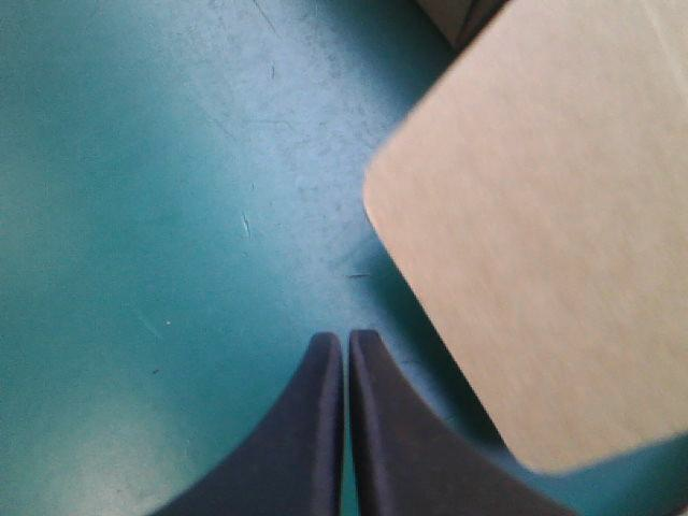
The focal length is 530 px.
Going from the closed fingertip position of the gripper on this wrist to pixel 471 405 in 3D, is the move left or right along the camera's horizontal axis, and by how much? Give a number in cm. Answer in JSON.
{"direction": "right", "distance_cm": 4.8}

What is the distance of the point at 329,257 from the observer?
0.212 m

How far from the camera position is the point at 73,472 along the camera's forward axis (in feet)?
0.632

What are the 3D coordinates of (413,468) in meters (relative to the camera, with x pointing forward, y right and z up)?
(0.067, 0.009, -0.030)

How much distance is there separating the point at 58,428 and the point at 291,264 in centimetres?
10.3

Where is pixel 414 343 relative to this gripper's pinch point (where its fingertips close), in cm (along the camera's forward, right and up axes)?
(8.5, 2.7, -1.2)

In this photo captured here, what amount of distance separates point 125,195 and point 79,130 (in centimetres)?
3.5

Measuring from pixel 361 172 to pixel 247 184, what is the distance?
0.047 metres

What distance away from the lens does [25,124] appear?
22.2cm

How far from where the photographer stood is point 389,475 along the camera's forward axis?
66mm

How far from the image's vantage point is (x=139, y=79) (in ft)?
0.747

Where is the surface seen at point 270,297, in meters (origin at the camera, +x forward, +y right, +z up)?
(0.207, -0.027, -0.026)

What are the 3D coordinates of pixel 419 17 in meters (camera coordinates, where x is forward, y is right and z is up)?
(0.236, 0.035, 0.094)

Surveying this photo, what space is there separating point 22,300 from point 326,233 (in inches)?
4.69

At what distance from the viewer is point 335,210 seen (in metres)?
0.216

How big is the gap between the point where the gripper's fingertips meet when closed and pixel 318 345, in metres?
0.017

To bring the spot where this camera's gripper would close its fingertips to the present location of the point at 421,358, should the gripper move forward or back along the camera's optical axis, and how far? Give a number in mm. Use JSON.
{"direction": "forward", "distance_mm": 83}

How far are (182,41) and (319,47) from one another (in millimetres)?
60

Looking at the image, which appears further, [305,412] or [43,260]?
[43,260]

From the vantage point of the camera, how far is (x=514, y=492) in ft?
0.200

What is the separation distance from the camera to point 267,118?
224 mm

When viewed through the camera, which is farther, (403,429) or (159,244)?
(159,244)

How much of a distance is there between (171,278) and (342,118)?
0.096 m

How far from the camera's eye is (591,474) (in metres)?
0.195

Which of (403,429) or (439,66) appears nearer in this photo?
(403,429)
